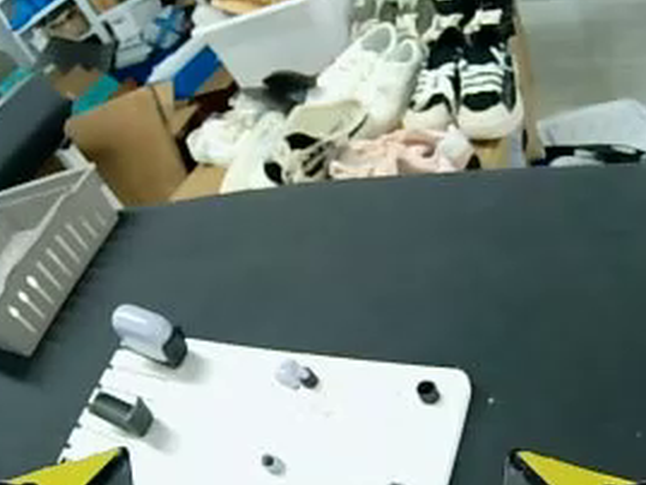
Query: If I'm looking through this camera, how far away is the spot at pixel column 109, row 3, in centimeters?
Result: Roughly 348.1 cm
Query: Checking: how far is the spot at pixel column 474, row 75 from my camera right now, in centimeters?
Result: Roughly 82.8 cm
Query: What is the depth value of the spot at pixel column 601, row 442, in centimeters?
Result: Roughly 22.0 cm
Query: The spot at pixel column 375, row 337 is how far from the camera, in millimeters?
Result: Roughly 330 mm
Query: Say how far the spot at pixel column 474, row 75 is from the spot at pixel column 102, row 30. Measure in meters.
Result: Roughly 3.822 m
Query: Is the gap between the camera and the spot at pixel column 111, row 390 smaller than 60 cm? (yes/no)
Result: Yes
